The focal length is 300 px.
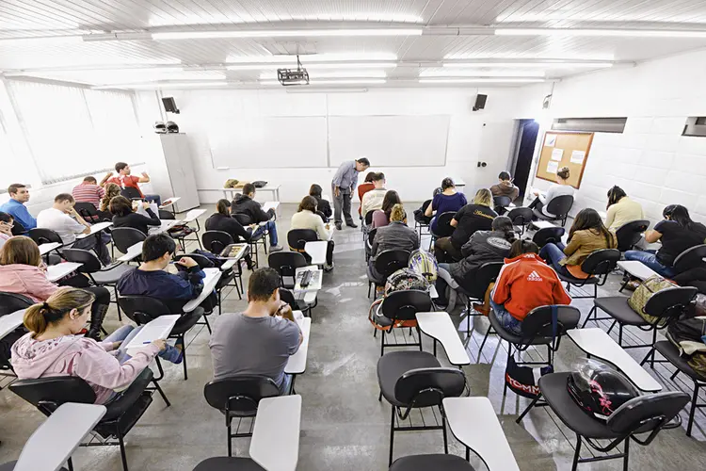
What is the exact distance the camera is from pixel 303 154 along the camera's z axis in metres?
8.27

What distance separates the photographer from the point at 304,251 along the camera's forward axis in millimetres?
3951

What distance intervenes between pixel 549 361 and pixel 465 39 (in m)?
3.68

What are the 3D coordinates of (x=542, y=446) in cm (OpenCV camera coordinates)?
(141, 156, 220)

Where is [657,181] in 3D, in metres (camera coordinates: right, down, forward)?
(4.70, -0.84, 4.56)

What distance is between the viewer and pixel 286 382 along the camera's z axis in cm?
208

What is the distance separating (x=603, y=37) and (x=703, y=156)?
221 centimetres

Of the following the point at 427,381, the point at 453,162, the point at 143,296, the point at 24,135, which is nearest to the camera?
the point at 427,381

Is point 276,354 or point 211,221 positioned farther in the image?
point 211,221

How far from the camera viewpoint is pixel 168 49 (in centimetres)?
403

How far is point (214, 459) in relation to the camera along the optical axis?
153 centimetres

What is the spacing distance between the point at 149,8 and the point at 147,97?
687 cm

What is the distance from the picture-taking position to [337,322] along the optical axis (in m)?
3.58

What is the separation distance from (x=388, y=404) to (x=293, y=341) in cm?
126

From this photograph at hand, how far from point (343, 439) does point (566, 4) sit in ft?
13.6

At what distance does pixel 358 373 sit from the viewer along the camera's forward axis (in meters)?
2.85

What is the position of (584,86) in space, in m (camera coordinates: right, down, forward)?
(4.65, -3.00, 5.95)

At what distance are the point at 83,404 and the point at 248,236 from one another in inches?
116

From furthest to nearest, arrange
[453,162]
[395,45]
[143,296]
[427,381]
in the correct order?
[453,162]
[395,45]
[143,296]
[427,381]

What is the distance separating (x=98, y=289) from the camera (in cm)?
293

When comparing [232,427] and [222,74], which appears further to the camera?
[222,74]

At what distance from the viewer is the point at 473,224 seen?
3756 millimetres

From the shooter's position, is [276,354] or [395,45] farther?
[395,45]
